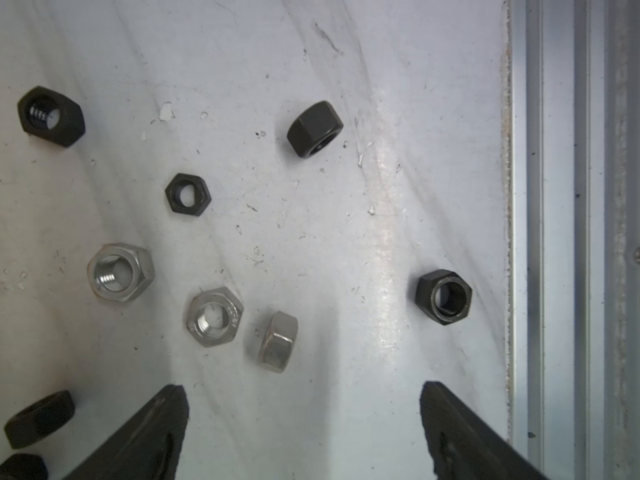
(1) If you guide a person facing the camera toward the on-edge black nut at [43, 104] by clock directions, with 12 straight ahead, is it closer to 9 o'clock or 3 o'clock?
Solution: 3 o'clock
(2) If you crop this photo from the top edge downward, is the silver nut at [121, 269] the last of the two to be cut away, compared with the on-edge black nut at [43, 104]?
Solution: yes
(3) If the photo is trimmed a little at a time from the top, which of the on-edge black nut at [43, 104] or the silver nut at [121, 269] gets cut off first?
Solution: the on-edge black nut
